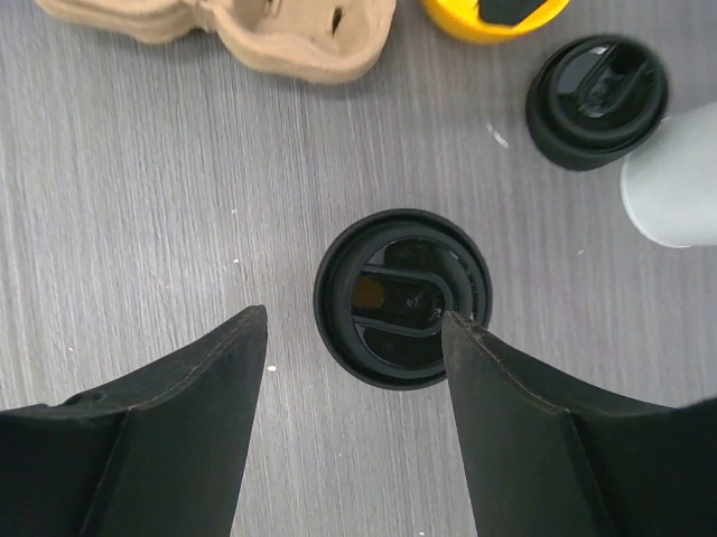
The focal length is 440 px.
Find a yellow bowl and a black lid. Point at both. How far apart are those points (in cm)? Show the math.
Yellow bowl: pixel (456, 17), depth ≈ 26.6 cm
Black lid: pixel (596, 103), depth ≈ 29.6 cm
Offset in the image plane ≈ 11.0 cm
Depth offset = 29.6 − 26.6 = 3.0 cm
Distance = √(offset in the image plane² + depth offset²) = √(11.0² + 3.0²) = 11.4 cm
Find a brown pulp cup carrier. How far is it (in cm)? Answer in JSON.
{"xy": [287, 49], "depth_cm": 24.6}
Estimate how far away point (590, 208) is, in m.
0.344
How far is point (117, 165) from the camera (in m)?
0.295
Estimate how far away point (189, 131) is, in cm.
30.1
